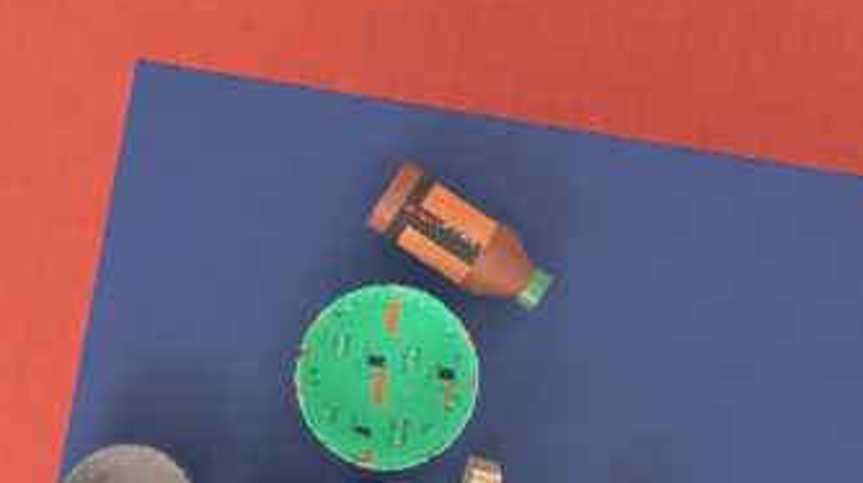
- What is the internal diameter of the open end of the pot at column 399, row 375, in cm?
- 13 centimetres
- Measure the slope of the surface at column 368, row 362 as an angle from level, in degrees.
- 0 degrees
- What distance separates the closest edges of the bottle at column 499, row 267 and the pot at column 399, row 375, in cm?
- 2 centimetres
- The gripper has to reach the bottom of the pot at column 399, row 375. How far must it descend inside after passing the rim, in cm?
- 6 centimetres
